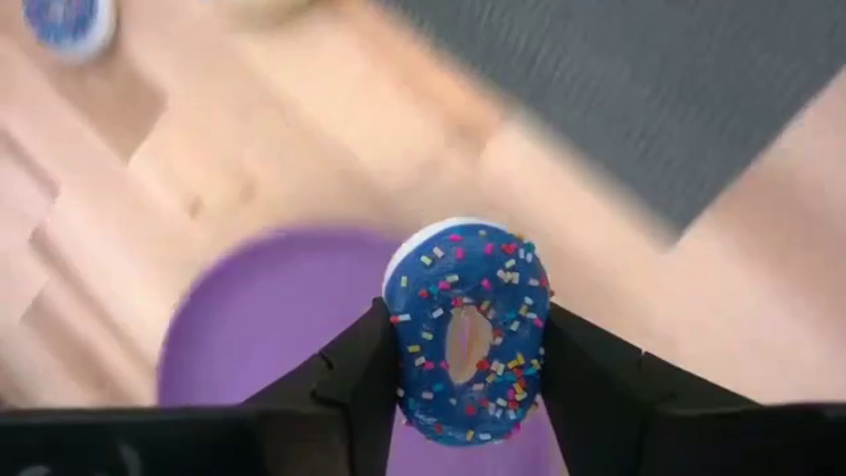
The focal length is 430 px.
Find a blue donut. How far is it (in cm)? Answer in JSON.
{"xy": [463, 265], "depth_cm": 8.7}
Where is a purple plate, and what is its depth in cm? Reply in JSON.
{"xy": [288, 290], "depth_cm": 21.3}
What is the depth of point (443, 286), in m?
0.087
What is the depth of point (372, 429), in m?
0.073
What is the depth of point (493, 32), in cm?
18.8
